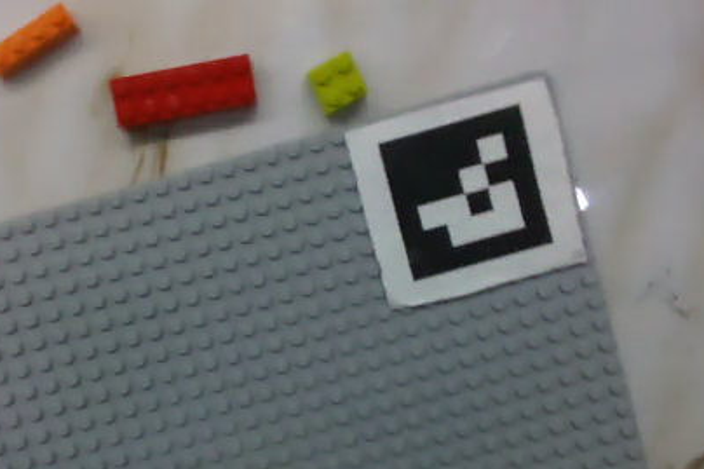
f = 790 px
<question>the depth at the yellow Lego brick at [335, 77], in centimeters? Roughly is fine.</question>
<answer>The depth is 27 centimeters.</answer>
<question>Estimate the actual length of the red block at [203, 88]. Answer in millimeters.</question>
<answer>Probably 47 millimeters.</answer>
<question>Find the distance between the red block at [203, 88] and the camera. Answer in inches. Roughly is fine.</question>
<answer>About 10 inches.</answer>
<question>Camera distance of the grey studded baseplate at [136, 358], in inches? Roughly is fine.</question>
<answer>Estimated at 11 inches.</answer>
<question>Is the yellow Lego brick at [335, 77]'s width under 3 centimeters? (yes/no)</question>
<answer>yes</answer>
